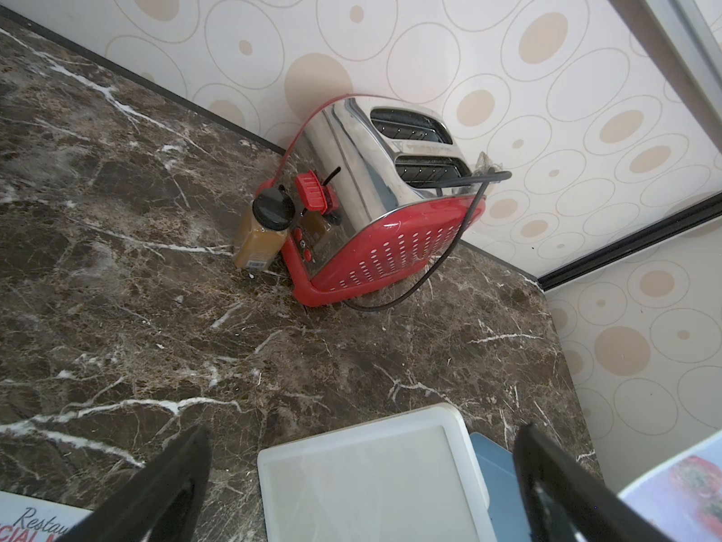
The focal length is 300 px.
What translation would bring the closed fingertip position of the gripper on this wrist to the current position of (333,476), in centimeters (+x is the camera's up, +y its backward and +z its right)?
(-10.1, -14.4, -2.2)

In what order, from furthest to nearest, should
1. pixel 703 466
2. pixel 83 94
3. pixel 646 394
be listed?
1. pixel 646 394
2. pixel 83 94
3. pixel 703 466

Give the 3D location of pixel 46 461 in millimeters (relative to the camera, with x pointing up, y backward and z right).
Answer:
(-137, -231, -241)

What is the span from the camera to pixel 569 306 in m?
0.815

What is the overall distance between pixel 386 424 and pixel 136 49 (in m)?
0.544

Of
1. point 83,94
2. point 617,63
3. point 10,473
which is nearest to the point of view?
point 10,473

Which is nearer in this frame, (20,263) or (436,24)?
(20,263)

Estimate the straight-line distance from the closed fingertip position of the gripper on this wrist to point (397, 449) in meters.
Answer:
0.133

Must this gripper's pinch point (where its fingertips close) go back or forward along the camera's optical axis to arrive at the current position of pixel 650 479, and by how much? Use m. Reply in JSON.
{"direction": "forward", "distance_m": 0.055}

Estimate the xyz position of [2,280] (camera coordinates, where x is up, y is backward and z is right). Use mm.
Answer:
(-7, -260, -309)

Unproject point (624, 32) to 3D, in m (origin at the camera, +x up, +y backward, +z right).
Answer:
(0.295, -0.400, 0.348)

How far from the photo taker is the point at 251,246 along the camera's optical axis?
33.9cm

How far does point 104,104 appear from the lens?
0.374 meters

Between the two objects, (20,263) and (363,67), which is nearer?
(20,263)

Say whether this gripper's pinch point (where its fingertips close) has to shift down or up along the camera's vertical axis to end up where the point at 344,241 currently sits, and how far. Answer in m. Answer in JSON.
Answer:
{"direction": "up", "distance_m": 0.079}

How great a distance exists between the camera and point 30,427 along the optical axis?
23.4cm

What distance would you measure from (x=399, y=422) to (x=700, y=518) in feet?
0.491

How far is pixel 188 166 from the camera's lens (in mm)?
401

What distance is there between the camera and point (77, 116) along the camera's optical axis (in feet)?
1.151

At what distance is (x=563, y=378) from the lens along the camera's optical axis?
68.6cm

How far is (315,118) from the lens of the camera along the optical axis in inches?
13.06

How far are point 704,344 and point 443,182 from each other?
2.182ft

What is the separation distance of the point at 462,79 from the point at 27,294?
56.3 centimetres

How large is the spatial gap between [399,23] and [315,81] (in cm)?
13.7

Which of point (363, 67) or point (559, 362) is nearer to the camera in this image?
point (363, 67)

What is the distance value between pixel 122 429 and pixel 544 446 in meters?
0.324

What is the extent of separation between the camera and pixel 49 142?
324 millimetres
